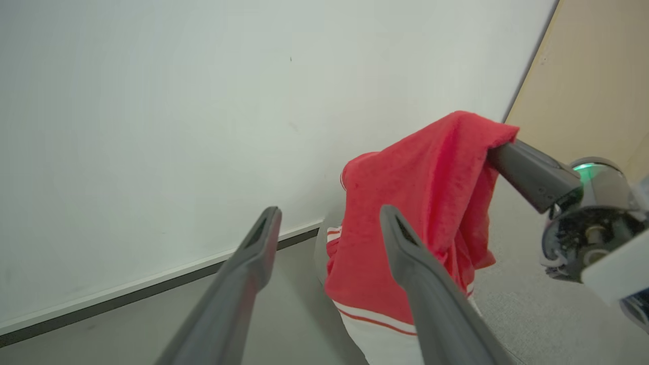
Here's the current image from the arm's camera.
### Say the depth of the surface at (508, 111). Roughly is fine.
Estimated at 146 centimeters.

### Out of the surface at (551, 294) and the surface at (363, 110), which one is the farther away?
The farther one is the surface at (363, 110).

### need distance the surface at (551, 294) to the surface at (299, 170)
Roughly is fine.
Roughly 63 centimeters.

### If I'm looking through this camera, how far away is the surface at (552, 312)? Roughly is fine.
Its depth is about 36 centimeters.

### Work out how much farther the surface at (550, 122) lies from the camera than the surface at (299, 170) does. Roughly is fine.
It's 38 centimeters deeper.

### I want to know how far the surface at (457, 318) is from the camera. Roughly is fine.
About 6 centimeters.

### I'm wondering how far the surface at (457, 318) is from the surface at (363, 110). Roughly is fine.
About 79 centimeters.

